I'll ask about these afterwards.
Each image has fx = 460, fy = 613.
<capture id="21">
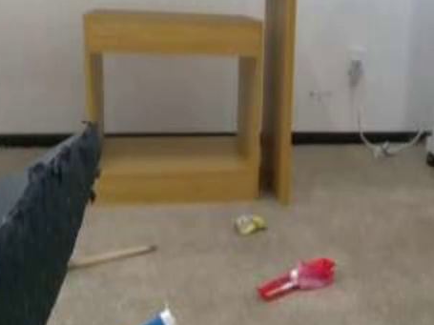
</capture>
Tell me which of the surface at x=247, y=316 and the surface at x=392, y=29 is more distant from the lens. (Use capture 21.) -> the surface at x=392, y=29
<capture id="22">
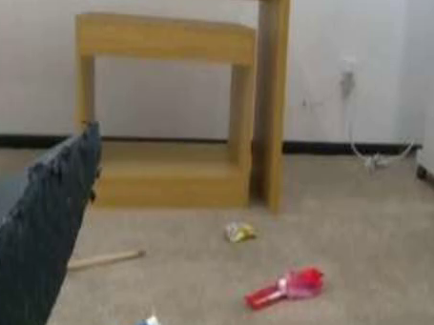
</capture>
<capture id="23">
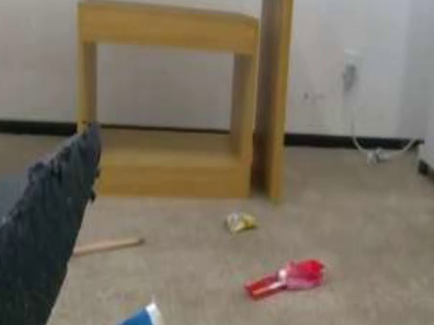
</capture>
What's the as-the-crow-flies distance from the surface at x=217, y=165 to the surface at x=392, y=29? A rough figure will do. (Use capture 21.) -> around 117 cm
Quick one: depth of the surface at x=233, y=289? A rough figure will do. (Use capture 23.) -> around 116 cm
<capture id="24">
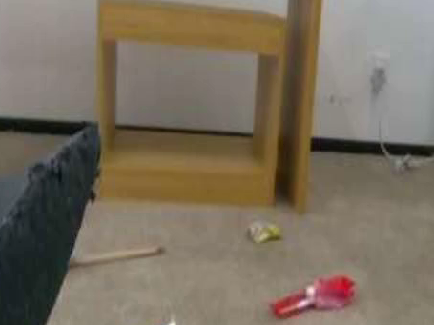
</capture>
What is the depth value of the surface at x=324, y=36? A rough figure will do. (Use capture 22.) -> around 222 cm
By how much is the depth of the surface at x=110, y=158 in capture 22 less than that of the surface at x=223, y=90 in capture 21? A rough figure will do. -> 43 cm
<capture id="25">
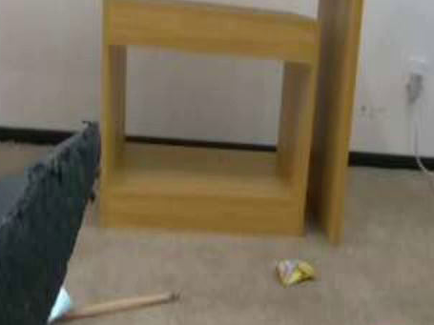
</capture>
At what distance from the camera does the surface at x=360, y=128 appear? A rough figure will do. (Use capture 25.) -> around 195 cm
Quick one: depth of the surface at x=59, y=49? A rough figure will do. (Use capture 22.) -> around 210 cm
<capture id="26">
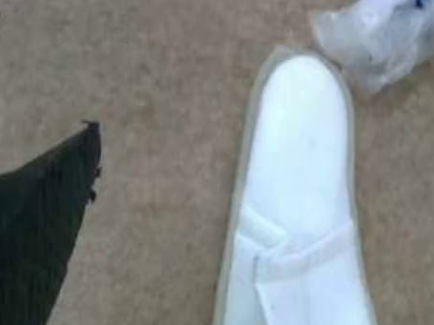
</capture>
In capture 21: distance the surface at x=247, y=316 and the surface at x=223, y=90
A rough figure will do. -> around 123 cm
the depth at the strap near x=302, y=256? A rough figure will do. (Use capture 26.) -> around 29 cm
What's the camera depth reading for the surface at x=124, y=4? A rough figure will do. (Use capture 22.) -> around 210 cm
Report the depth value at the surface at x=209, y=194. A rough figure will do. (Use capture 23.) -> around 164 cm
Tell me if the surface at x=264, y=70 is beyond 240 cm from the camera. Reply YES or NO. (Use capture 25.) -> NO
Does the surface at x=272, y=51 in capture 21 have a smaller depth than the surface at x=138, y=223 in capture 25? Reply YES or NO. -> NO
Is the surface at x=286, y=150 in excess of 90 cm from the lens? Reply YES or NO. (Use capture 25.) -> YES
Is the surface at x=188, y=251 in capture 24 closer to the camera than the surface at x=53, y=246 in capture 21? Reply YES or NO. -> NO
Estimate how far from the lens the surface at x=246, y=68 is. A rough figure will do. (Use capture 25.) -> around 187 cm
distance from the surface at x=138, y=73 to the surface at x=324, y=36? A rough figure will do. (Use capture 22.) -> around 92 cm
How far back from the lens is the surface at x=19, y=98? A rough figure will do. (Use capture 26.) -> around 37 cm
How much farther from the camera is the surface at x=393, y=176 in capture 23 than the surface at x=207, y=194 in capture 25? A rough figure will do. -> 66 cm
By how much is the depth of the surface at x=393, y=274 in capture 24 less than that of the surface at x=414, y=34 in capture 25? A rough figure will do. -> 64 cm
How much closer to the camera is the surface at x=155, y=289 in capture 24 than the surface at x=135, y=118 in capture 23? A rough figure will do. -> 105 cm
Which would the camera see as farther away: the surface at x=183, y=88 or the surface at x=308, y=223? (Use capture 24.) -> the surface at x=183, y=88
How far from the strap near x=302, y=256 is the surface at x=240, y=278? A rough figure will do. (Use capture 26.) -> around 4 cm
